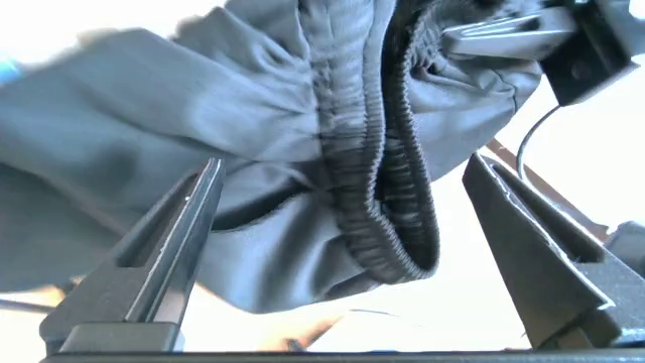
the spot at pixel (462,310) depth (from camera):
4.0 ft
the spot at pixel (592,190) depth:
4.2 ft
3D dist the spot at pixel (592,190) to the spot at pixel (579,173):
0.3 ft
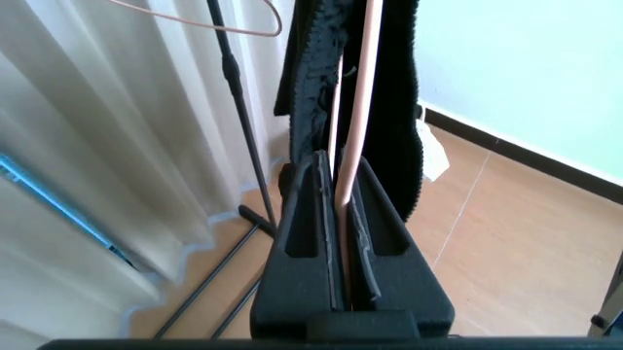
the spot at pixel (430,50) depth (from camera):
4.4 ft
the spot at pixel (566,31) depth:
3.3 ft
3D dist the spot at pixel (606,104) to the spot at pixel (430,50):
2.1 ft
